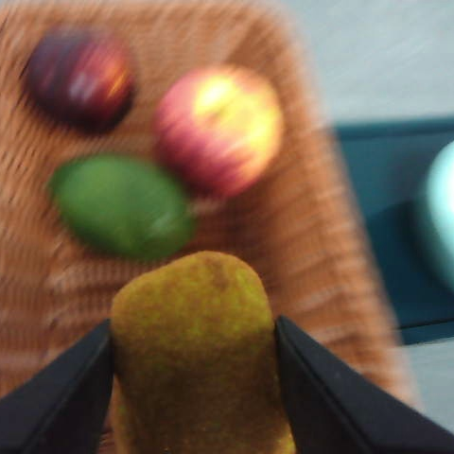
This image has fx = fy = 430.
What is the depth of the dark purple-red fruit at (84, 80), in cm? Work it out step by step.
Actual size: about 6.0 cm
Endpoints: (27, 80), (133, 80)
Size in the image = 133 - 27 = 106 px
Distance = focal length * actual size / size in the image = 430 * 6.0 / 106 = 24.3 cm
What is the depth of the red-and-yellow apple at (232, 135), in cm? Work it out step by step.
Actual size: about 6.6 cm
Endpoints: (171, 88), (268, 163)
Size in the image = sqrt((268 - 171)^2 + (163 - 88)^2) = 123 px
Distance = focal length * actual size / size in the image = 430 * 6.6 / 123 = 23.1 cm
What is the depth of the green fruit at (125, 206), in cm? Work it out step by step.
Actual size: about 7.9 cm
Endpoints: (51, 188), (194, 223)
Size in the image = sqrt((194 - 51)^2 + (223 - 188)^2) = 147 px
Distance = focal length * actual size / size in the image = 430 * 7.9 / 147 = 23.1 cm
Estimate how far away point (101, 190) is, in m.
0.218
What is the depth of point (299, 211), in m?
0.249
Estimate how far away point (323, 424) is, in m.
0.086
